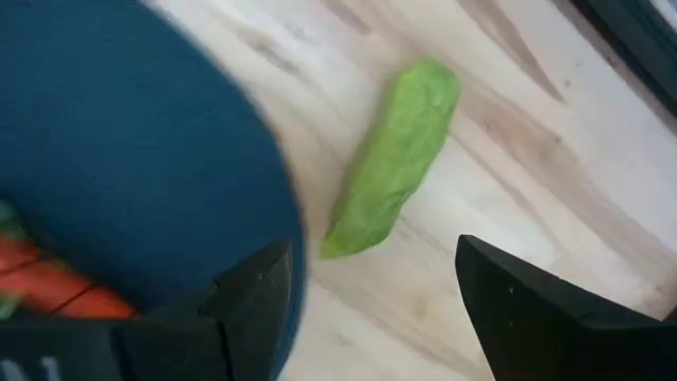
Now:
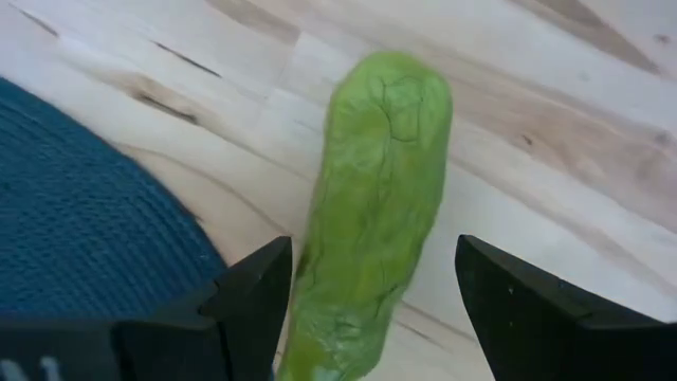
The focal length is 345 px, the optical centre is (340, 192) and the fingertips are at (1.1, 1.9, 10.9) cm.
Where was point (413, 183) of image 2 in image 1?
[430, 134]
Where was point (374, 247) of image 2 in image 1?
[405, 163]
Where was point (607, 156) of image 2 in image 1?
[527, 143]
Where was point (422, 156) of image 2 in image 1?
[439, 121]
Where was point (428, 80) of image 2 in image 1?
[450, 80]
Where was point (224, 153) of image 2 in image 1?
[306, 96]
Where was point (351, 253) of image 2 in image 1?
[393, 163]
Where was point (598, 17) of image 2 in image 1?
[536, 62]
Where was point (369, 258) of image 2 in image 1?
[401, 169]
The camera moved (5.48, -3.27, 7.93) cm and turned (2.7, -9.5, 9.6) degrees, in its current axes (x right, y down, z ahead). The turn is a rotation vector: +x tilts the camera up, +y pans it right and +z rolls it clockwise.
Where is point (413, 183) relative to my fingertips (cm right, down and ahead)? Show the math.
Same point in image 1: (430, 134)
Lens distortion: small
With the camera's turn undone = (430, 134) rotated by (-2.7, 9.5, -9.6) degrees = (483, 128)
Disparity in x = 483 - 413 = 70 px
Pixels from centre = 483 - 340 = 143 px
Depth = (focal length · move right - pixels from centre · move ahead) / disparity = (345 · 5.48 - 143 · 7.93) / 70 = (1890.6 - 1133.99) / 70 = 756.61 / 70 = 10.8 cm
Right of the camera = (x - centre x) · depth / focal length = (413 - 340) · 10.8 / 345 = 2.3 cm
Down from the camera = (y - centre y) · depth / focal length = (183 - 192) · 10.8 / 345 = -0.3 cm
From the fingertips = (right, down, depth) - fingertips = (2.3, -0.3, 10.8) - (1.1, 1.9, 10.9) = (1.2, -2.2, -0.1) cm
Is that point where the fingertips would close? no
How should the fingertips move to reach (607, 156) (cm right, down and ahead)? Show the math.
Same point in image 1: (527, 143)
Lens distortion: small
With the camera's turn undone = (527, 143) rotated by (-2.7, 9.5, -9.6) degrees = (596, 116)
Disparity in y = 116 - 156 = -40 px
Pixels from centre = 116 - 192 = -76 px
Depth = (focal length · move down - pixels from centre · move ahead) / disparity = (345 · (-3.27) - (-76) · 7.93) / (-40) = (-1128.15 - (-602.68)) / (-40) = -525.47 / (-40) = 13.1 cm
Right of the camera ≈ 10.3 cm
Down from the camera ≈ -1.4 cm
From the fingertips = (right, down, depth) - fingertips = (10.3, -1.4, 13.1) - (1.1, 1.9, 10.9) = (9.2, -3.3, 2.2) cm
Is that point where the fingertips would close? no
